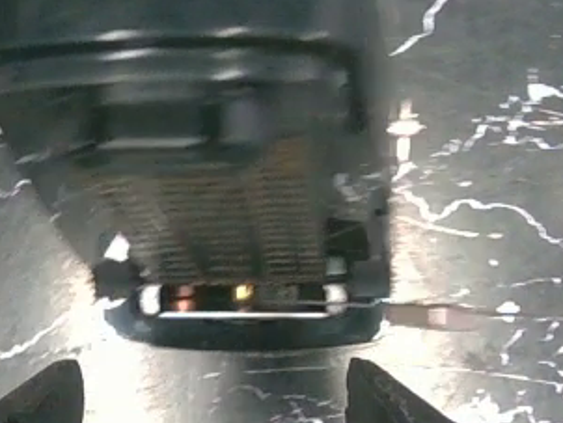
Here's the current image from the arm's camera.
1. Depth of the spot at pixel (183, 409) from the viewer (meters)? No need to be exact.
0.25m
2. Tell me the distance from the camera to the spot at pixel (550, 92). [meters] No need to be exact.
0.26m
3. What's the depth of the spot at pixel (541, 73) in this frame (meters)? No need to be exact.
0.26m
4. Depth estimate for the spot at pixel (172, 23), please. [meters] No need to be exact.
0.06m
